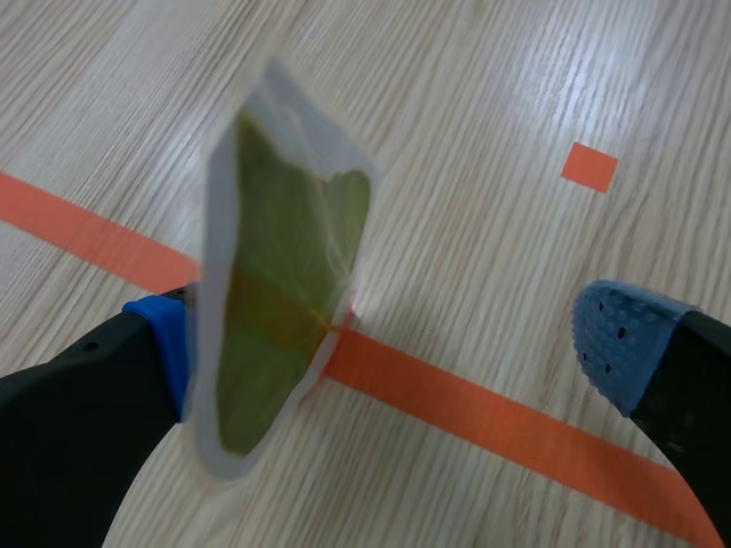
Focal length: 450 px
<question>The spot at (113, 104) or the spot at (412, 251), farther from camera? Tell me briefly.</question>
<answer>The spot at (113, 104) is further.</answer>
<question>What's the z-distance of the spot at (633, 41) from the camera? Tell me briefly.</question>
<answer>That's 210 millimeters.</answer>
<question>How much distance separates the camera from the spot at (666, 397)? Tell me briefly.</question>
<answer>Depth: 84 millimeters.</answer>
<question>Could you estimate how far the spot at (130, 309) is from the camera? Tell me briefly.</question>
<answer>I'd estimate 87 millimeters.</answer>
<question>Estimate depth: the spot at (174, 347). Tell me briefly.</question>
<answer>90 millimeters, roughly.</answer>
<question>Camera-to-spot at (134, 452) range? Tell me briefly.</question>
<answer>84 millimeters.</answer>
<question>Quick check: how far is the spot at (134, 452) from the spot at (130, 309)? Tell me briefly.</question>
<answer>About 27 millimeters apart.</answer>
